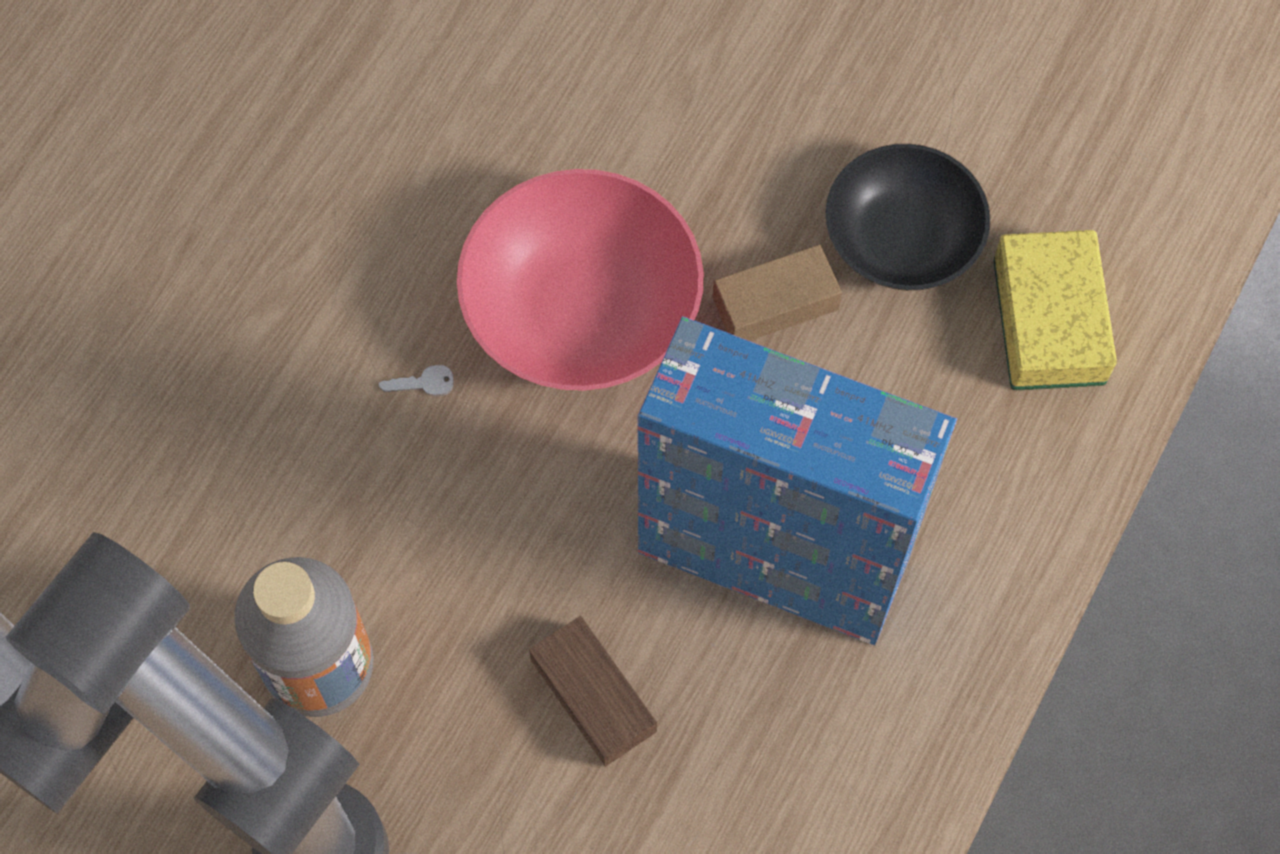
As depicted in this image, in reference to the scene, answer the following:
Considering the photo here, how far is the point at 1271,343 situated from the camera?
212.7 cm

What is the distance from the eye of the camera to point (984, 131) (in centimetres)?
141.3

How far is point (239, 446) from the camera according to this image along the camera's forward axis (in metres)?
1.331

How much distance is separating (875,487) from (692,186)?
0.364 metres

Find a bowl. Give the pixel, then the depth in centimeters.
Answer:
[579, 279], 136.9 centimeters

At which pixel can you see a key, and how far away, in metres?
(424,382), 1.343 metres

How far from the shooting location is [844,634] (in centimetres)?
128.6

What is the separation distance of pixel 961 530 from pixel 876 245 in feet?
0.630

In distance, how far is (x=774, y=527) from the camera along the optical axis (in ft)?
3.852

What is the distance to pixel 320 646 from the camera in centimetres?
117.7

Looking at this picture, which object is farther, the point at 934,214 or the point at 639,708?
the point at 934,214

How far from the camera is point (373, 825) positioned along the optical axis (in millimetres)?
1208

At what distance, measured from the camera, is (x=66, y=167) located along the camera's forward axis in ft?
4.606

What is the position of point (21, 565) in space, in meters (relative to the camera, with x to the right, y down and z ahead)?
(-0.364, 0.082, 1.302)

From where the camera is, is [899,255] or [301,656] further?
[899,255]

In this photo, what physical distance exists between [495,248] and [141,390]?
0.761 ft

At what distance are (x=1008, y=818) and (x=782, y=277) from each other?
784 millimetres

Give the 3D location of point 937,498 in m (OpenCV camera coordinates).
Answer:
(0.177, 0.043, 1.318)

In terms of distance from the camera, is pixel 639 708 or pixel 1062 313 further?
pixel 1062 313
